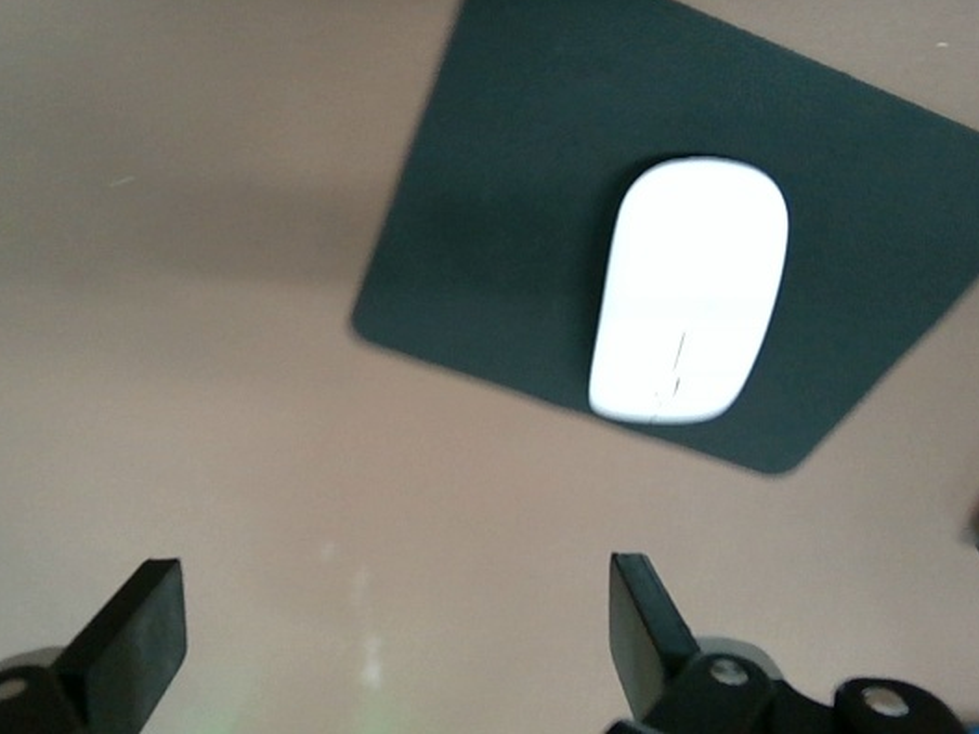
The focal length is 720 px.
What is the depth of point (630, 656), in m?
0.130
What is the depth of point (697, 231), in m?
0.238
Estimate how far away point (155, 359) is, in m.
0.310
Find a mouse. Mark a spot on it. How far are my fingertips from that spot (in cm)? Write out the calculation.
Where the fingertips would meet: pixel (400, 568), depth ≈ 16.4 cm
Mouse: pixel (697, 246), depth ≈ 24.1 cm
Forward = object depth - fingertip depth = 24.1 - 16.4 = 7.7 cm
Right of the fingertips ≈ 9.5 cm
Down from the fingertips ≈ -7.9 cm
Total distance = √(forward² + right² + down²) = √(7.7² + 9.5² + (-7.9)²) = 14.6 cm
